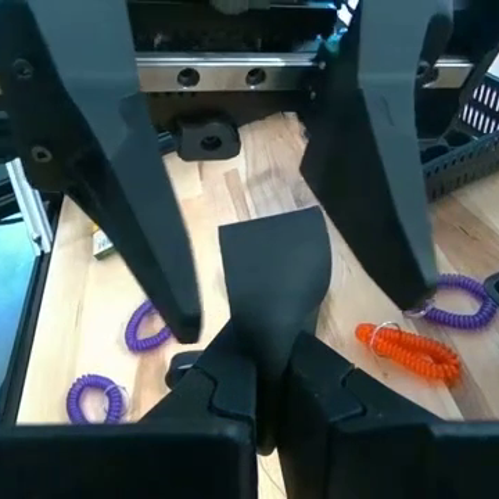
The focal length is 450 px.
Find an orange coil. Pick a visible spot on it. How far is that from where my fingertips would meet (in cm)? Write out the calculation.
Where the fingertips would meet: pixel (267, 325), depth ≈ 10.9 cm
Orange coil: pixel (416, 352), depth ≈ 28.2 cm
Ahead = object depth − fingertip depth = 28.2 − 10.9 = 17.3 cm
Right of the fingertips ≈ 11.1 cm
Down from the fingertips ≈ 4.7 cm
Distance = √(ahead² + right² + down²) = √(17.3² + 11.1² + 4.7²) = 21.1 cm
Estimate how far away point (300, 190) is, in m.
0.436
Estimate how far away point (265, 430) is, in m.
0.086
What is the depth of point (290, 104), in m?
0.145
